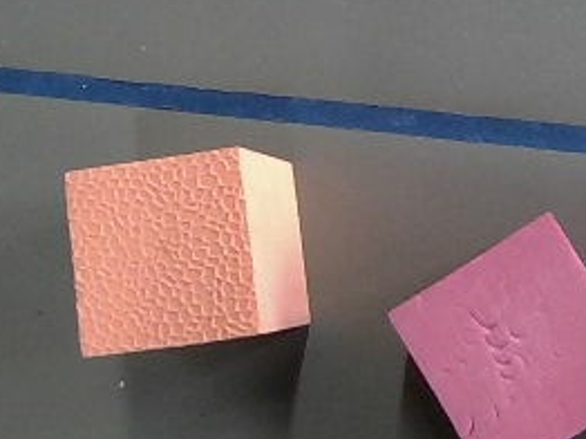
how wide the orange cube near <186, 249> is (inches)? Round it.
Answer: Approximately 3 inches.
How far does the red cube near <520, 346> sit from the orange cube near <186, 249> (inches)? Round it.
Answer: Close to 4 inches.
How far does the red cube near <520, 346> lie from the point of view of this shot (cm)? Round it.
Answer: 31 centimetres, roughly.
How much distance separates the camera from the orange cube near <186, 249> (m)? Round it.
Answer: Around 0.33 metres.
